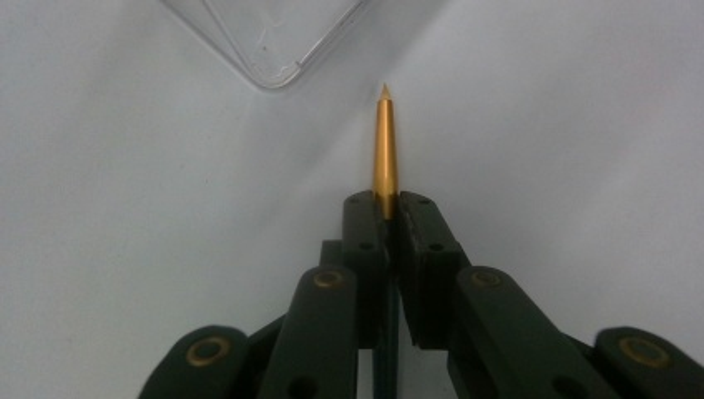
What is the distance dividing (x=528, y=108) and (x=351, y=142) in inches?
2.26

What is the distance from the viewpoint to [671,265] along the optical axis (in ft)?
0.381

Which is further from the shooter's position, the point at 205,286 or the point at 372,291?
the point at 205,286

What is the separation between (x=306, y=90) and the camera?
0.360 feet

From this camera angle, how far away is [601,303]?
4.52 inches

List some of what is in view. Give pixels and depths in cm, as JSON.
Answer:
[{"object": "gold-tipped pen", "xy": [384, 142], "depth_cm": 10.8}]

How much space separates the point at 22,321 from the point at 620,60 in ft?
0.657

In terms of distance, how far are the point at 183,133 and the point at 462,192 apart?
0.087 metres

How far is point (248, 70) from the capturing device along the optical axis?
108 millimetres

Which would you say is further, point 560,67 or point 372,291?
point 560,67

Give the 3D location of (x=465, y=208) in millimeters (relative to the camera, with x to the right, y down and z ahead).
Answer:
(35, 3, 112)

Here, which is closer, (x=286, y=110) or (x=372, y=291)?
(x=372, y=291)

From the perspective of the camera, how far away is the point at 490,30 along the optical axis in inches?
4.45

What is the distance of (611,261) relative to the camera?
0.115 meters

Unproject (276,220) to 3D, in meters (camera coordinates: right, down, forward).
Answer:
(-0.023, 0.006, 0.109)

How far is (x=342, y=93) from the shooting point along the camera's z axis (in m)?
0.110

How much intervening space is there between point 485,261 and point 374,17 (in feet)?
0.274

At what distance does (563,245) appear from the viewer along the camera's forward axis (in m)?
0.114
